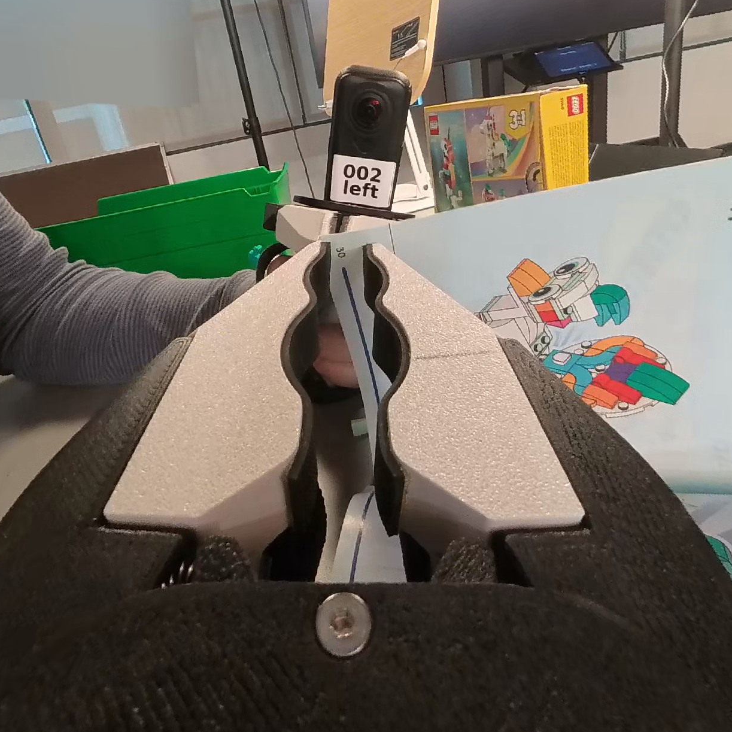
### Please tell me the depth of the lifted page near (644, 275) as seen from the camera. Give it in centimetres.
Roughly 15.1 cm.

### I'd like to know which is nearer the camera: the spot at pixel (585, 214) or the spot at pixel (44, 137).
It looks like the spot at pixel (585, 214) is nearer.

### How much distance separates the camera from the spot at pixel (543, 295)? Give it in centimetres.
Approximately 15.8 cm.

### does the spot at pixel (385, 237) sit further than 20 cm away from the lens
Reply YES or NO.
NO

